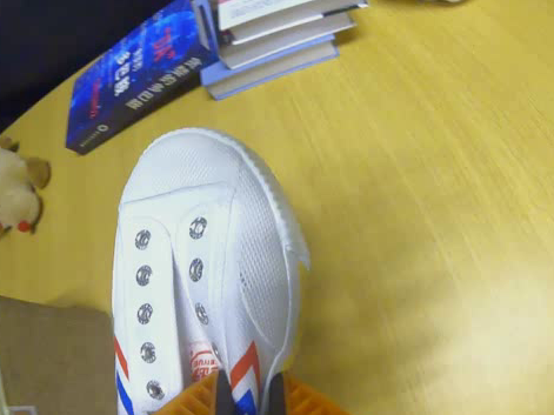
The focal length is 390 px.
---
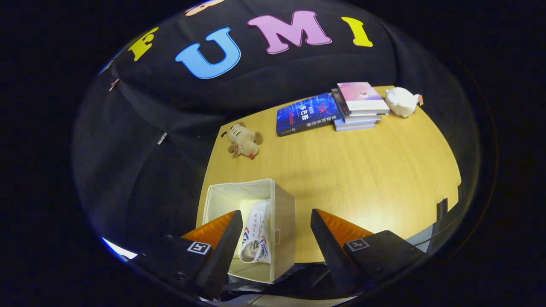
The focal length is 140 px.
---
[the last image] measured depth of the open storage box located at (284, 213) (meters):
0.299
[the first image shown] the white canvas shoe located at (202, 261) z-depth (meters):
0.137
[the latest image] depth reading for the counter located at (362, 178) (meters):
0.359
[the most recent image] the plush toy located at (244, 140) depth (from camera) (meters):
0.577
